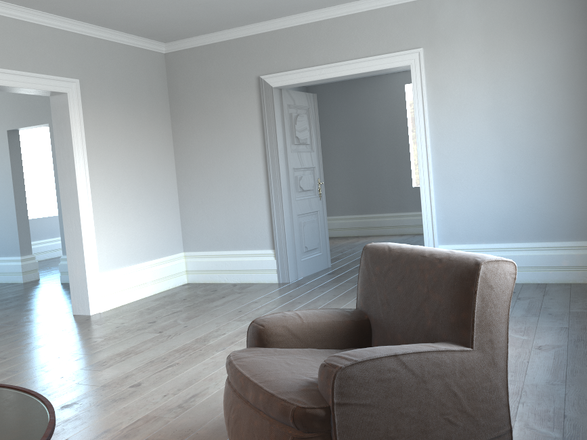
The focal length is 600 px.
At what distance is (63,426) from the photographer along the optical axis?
2.98 m

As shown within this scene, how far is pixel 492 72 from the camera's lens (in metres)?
5.34

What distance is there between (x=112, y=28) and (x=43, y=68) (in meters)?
0.96

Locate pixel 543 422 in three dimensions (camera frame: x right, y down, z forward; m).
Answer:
(1.06, 0.86, 2.59)

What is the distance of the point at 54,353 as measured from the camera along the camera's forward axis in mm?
4346

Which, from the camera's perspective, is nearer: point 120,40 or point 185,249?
point 120,40

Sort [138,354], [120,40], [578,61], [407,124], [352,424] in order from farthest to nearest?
[407,124], [120,40], [578,61], [138,354], [352,424]

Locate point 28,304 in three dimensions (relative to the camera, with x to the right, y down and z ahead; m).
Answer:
(-2.85, 0.91, 6.44)

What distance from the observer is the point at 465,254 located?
2181mm

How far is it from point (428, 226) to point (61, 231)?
4.77 m

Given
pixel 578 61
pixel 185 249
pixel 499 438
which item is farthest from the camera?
pixel 185 249

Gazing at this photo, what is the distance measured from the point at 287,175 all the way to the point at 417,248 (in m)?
4.10

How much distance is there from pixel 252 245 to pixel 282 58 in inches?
79.4

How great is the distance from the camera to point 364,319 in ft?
8.62

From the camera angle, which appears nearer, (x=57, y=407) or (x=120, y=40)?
(x=57, y=407)

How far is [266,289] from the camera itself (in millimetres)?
6133

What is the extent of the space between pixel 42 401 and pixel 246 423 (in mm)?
666

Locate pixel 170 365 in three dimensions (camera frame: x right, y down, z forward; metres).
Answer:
(-0.78, 0.92, 3.83)

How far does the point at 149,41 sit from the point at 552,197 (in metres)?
4.37

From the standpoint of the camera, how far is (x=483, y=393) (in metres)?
2.07

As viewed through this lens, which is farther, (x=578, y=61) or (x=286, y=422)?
(x=578, y=61)

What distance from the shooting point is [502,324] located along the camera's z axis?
2.10 metres

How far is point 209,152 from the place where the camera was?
668 cm
